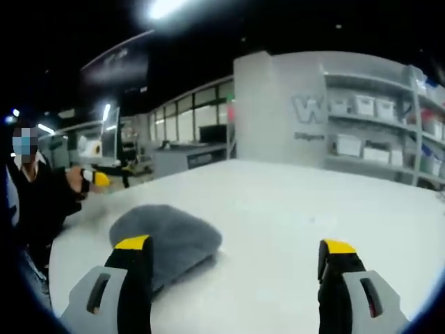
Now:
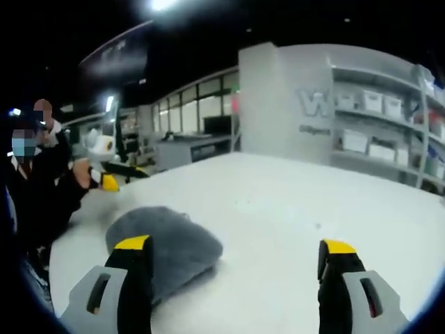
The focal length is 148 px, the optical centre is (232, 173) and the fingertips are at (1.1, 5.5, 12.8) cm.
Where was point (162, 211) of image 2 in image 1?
[164, 208]
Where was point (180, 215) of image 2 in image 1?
[182, 211]
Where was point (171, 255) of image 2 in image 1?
[175, 243]
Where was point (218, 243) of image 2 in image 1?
[218, 234]
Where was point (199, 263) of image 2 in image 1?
[201, 250]
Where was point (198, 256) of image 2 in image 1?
[200, 243]
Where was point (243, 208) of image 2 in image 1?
[241, 208]
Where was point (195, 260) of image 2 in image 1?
[197, 247]
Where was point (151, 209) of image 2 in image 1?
[154, 207]
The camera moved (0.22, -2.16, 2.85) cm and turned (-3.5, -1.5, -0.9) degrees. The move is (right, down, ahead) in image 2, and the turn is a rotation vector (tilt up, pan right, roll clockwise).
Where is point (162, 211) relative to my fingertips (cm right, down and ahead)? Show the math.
Match in image 1: (164, 208)
Lens distortion: small
Without the rotation = (164, 208) rotated by (3.5, 1.5, 0.9) degrees = (169, 197)
Shift in y = 197 - 211 = -14 px
Pixels from centre = 197 - 173 = 24 px
Depth = (focal length · move down - pixels from centre · move ahead) / shift = (148 · (-2.16) - 24 · 2.85) / (-14) = (-319.68 - 68.4) / (-14) = -388.08 / (-14) = 27.7 cm
Right of the camera ≈ -14.7 cm
Down from the camera ≈ 7.9 cm
From the fingertips = (right, down, depth) - fingertips = (-14.7, 7.9, 27.7) - (1.1, 5.5, 12.8) = (-15.8, 2.4, 14.9) cm
Between the fingers? no
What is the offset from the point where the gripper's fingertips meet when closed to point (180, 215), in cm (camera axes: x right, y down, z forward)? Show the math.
Match in image 1: (182, 211)
Lens distortion: small
Without the rotation = (182, 211) rotated by (3.5, 1.5, 0.9) degrees = (186, 200)
Shift in y = 200 - 215 = -15 px
Pixels from centre = 200 - 173 = 27 px
Depth = (focal length · move down - pixels from centre · move ahead) / shift = (148 · (-2.16) - 27 · 2.85) / (-15) = (-319.68 - 76.95) / (-15) = -396.63 / (-15) = 26.4 cm
Right of the camera ≈ -10.1 cm
Down from the camera ≈ 8.0 cm
From the fingertips = (right, down, depth) - fingertips = (-10.1, 8.0, 26.4) - (1.1, 5.5, 12.8) = (-11.2, 2.5, 13.6) cm
Between the fingers? no
